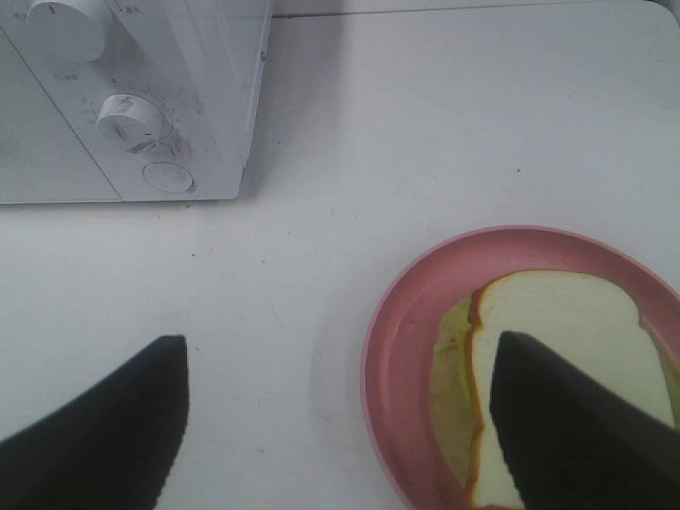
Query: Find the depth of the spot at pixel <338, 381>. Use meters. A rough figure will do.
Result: Roughly 0.35 meters from the viewpoint.
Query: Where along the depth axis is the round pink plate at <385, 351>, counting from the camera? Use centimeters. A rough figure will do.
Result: Maybe 34 centimeters.
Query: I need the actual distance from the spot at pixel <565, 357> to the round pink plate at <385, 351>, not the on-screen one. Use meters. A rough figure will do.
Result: 0.11 meters
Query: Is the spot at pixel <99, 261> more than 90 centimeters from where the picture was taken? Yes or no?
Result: No
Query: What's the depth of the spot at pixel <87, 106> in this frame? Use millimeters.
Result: 330 millimeters, roughly.
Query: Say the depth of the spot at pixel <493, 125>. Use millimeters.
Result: Approximately 457 millimeters.
